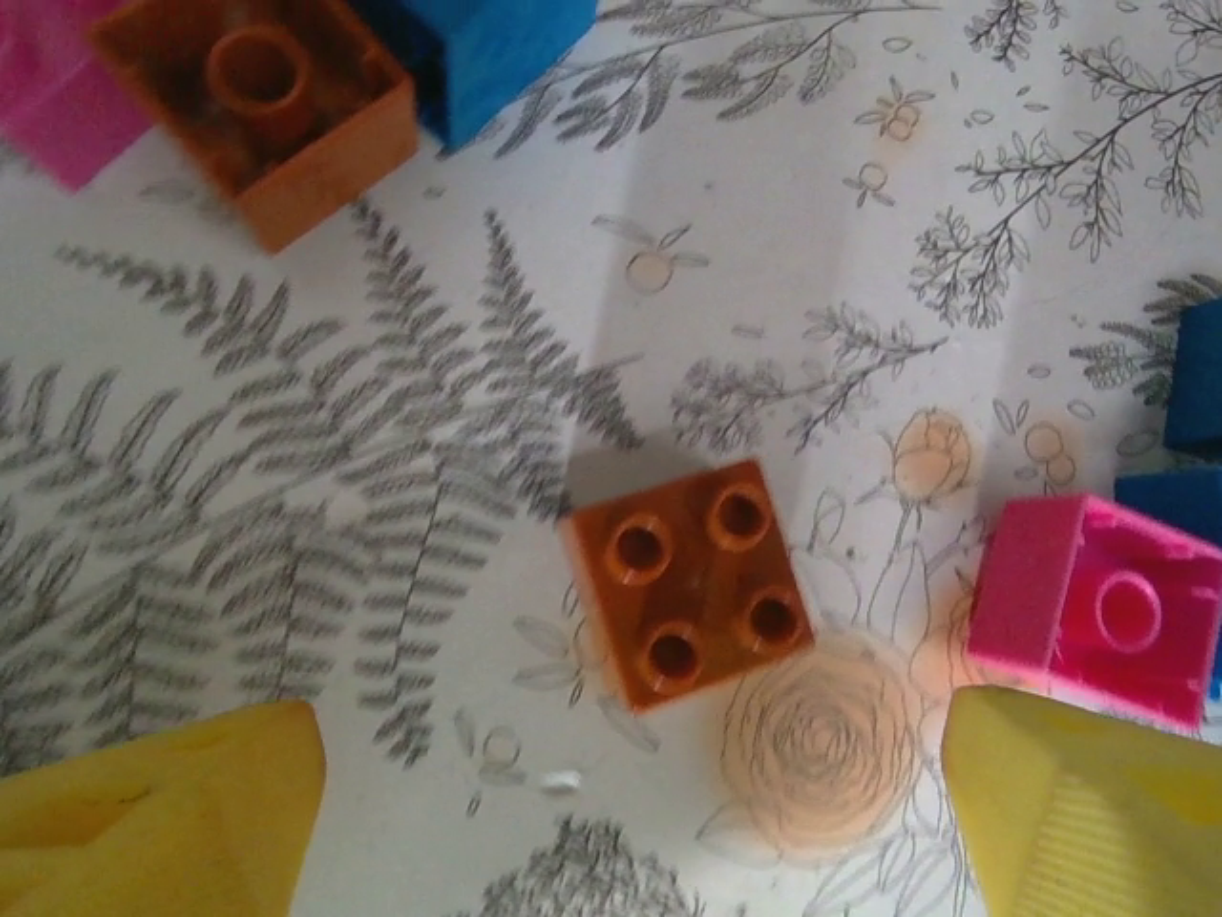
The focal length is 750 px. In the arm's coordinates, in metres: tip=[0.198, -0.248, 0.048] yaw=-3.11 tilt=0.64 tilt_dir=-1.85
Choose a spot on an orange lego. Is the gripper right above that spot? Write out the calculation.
Orange lego: pixel (688, 583)
Where the gripper would land: (585, 692)
Error right in the picture: about 0.013 m
Error up in the picture: about 0.019 m
Picture right, in the arm's axes = (cos(yaw), sin(yaw)) = (cos(-3.11), sin(-3.11)) = (-1.000, -0.032)
Picture up, in the arm's axes = (-sin(yaw), cos(yaw)) = (0.032, -1.000)
Move = error right * picture right + error up * picture up = 0.013 * (-1.000, -0.032) + 0.019 * (0.032, -1.000) = (-0.012, -0.019) m
New position = tip + move = (0.198, -0.248) + (-0.012, -0.019) = (0.186, -0.267) m
Length of the move = sqrt((-0.012)^2 + (-0.019)^2) = 0.022 m
Lined up (within 0.02 m)? 0.022 >= 0.02, so no
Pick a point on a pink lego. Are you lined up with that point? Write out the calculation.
Pink lego: pixel (1098, 612)
Where the gripper would land: (585, 692)
Error right in the picture: about 0.082 m
Error up in the picture: about 0.013 m
Picture right, in the arm's axes = (cos(yaw), sin(yaw)) = (cos(-3.11), sin(-3.11)) = (-1.000, -0.032)
Picture up, in the arm's axes = (-sin(yaw), cos(yaw)) = (0.032, -1.000)
Move = error right * picture right + error up * picture up = 0.082 * (-1.000, -0.032) + 0.013 * (0.032, -1.000) = (-0.082, -0.016) m
New position = tip + move = (0.198, -0.248) + (-0.082, -0.016) = (0.116, -0.264) m
Length of the move = sqrt((-0.082)^2 + (-0.016)^2) = 0.084 m
Lined up (within 0.02 m)? 0.084 >= 0.02, so no
